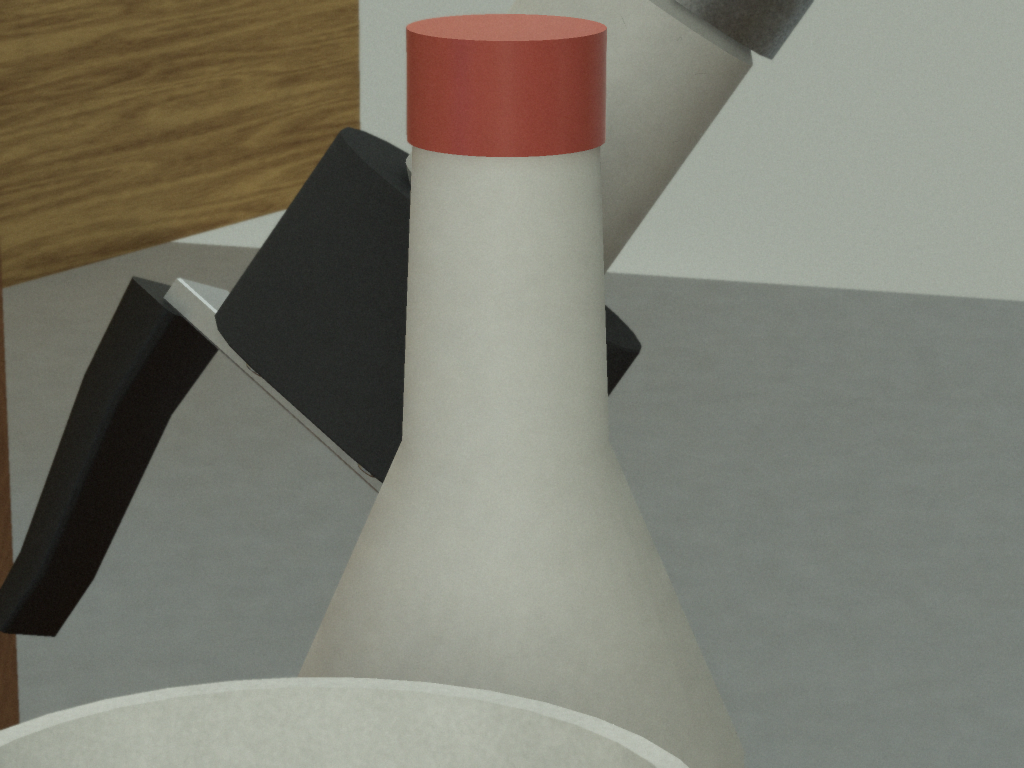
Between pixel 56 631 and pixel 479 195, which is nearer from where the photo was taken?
pixel 479 195

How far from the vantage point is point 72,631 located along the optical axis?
3.233 meters

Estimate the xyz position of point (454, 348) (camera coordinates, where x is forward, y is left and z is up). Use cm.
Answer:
(45.4, 0.9, 0.5)

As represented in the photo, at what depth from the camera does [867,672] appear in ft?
10.223

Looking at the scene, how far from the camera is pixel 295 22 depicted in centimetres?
543.0

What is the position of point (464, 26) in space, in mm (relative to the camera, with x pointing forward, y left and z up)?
(456, 7, 53)

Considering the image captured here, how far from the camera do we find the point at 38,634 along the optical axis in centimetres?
66.2

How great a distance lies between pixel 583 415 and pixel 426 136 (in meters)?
0.048

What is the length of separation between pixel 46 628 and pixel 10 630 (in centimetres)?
1.2

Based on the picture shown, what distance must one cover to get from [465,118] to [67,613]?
0.254 m

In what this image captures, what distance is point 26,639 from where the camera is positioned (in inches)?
126.31

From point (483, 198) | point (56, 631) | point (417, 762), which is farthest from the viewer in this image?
point (56, 631)

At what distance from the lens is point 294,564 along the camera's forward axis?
3461mm

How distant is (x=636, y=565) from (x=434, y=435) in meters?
0.037

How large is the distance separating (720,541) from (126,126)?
6.078 ft

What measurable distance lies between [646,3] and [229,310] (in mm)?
108

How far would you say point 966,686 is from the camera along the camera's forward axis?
307.6 centimetres

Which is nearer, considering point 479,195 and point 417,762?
point 417,762

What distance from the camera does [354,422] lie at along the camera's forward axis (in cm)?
60.0

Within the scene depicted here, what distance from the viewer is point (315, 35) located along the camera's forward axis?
5.488 meters

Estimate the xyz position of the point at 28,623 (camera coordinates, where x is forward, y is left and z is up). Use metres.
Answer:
(0.656, 0.104, -0.052)

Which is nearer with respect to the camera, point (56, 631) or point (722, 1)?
point (722, 1)

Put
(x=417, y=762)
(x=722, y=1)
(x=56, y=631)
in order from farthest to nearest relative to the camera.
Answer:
(x=56, y=631)
(x=722, y=1)
(x=417, y=762)
